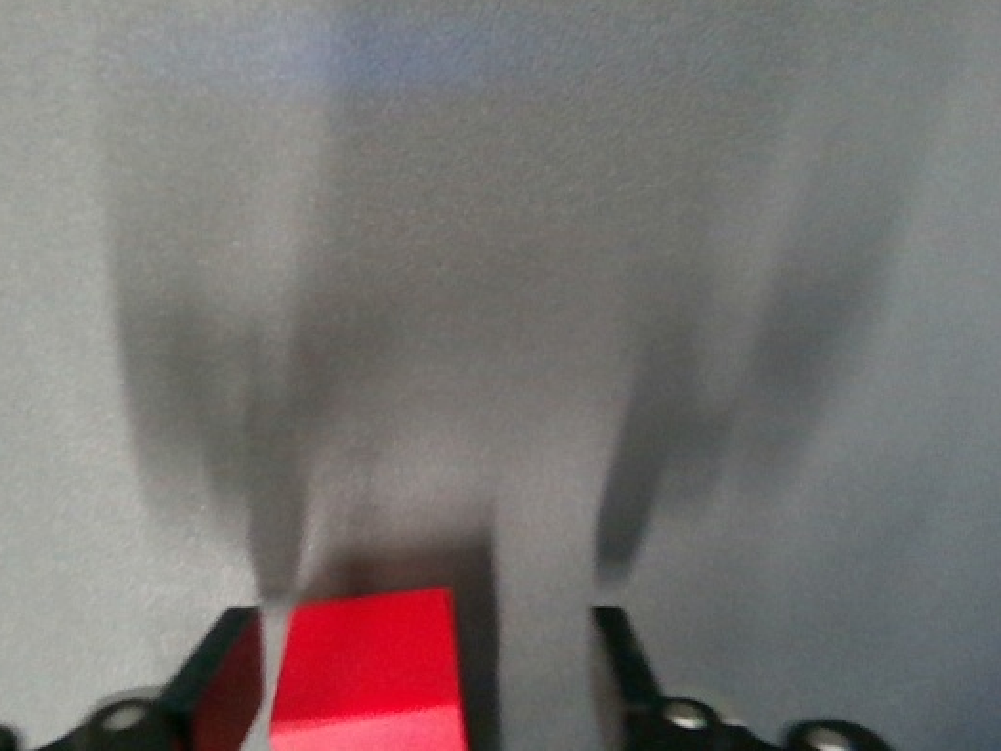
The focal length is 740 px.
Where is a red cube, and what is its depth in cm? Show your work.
Position in the image: (373, 719)
Opposite edges: (270, 733), (464, 710)
Size in the image = √((464 - 270)² + (733 - 710)²) = 195 px
True size ≈ 3.3 cm
Depth = focal length · true size / size in the image = 740 · 3.3 / 195 = 12.5 cm
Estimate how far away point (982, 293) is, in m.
0.146
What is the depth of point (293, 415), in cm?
14.2
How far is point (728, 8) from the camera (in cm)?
12.4
